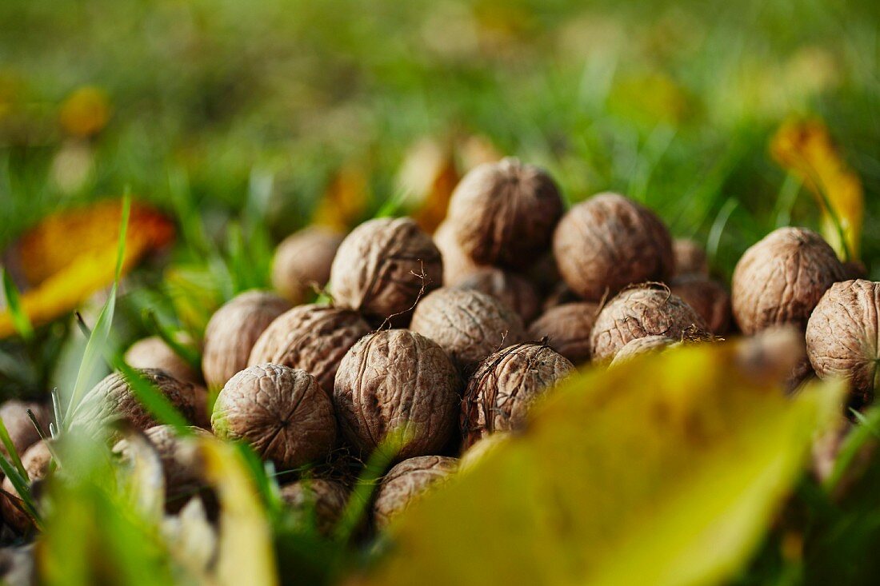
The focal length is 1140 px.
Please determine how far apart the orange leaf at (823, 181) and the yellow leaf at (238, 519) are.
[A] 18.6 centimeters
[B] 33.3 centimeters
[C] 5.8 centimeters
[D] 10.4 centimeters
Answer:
[B] 33.3 centimeters
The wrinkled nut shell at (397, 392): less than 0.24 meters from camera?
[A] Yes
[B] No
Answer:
[B] No
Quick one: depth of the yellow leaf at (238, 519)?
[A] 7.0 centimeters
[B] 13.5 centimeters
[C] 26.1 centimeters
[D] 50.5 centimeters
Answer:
[C] 26.1 centimeters
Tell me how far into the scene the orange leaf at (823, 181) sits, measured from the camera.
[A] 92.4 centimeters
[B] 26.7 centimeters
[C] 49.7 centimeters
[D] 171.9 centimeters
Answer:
[C] 49.7 centimeters
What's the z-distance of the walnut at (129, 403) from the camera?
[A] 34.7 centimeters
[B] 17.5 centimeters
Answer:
[A] 34.7 centimeters
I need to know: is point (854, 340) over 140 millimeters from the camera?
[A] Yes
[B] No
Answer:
[A] Yes
